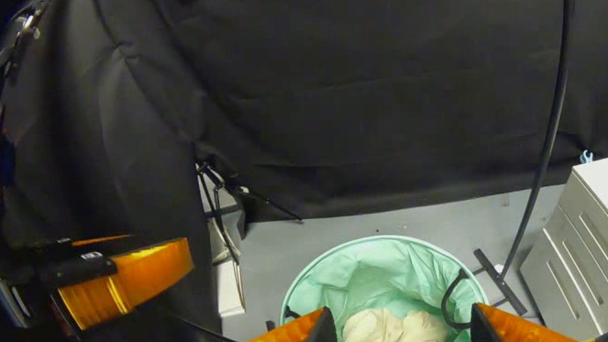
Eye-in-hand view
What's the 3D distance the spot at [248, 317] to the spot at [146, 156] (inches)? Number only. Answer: 29.0
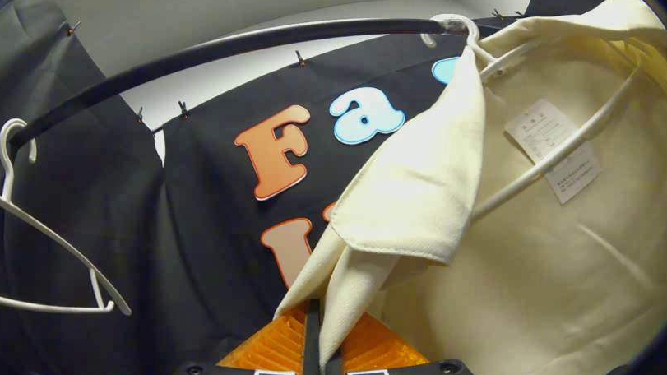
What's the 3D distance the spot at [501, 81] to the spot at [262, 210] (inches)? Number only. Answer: 28.5
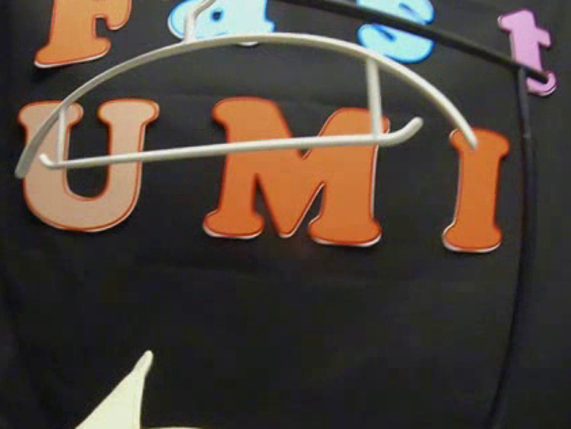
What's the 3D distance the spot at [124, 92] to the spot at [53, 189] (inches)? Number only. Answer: 11.5
